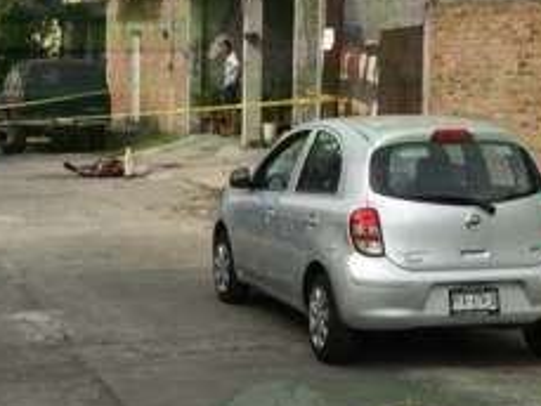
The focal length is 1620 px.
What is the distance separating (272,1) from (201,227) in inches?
591

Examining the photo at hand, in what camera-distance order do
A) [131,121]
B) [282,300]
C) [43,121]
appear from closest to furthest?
[282,300], [43,121], [131,121]

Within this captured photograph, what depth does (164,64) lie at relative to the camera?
42115 mm

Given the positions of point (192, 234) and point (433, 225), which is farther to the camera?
point (192, 234)

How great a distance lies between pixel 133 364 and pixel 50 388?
909mm

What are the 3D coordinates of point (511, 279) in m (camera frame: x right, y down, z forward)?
(1.55, 0.50, 10.71)

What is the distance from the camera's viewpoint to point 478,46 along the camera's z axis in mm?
19869

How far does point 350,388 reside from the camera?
1009cm

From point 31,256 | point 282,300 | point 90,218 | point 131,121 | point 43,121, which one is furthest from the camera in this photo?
point 131,121

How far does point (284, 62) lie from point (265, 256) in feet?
74.0

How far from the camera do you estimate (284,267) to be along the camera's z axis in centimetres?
1192

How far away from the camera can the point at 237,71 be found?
34.8 metres

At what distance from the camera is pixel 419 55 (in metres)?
22.2

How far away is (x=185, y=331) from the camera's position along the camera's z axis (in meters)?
12.2

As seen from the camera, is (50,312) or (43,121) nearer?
(50,312)

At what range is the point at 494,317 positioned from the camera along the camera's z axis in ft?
35.1

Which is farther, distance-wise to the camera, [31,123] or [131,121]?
[131,121]

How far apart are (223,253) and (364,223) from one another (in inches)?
126

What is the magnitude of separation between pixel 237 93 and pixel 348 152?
951 inches

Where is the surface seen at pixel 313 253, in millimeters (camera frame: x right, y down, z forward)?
(288, 349, 11221)

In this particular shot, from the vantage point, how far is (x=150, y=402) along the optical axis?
31.6 ft

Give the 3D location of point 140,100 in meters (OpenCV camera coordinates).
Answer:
(-3.65, -2.89, 45.32)

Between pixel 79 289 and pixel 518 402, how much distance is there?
5897mm
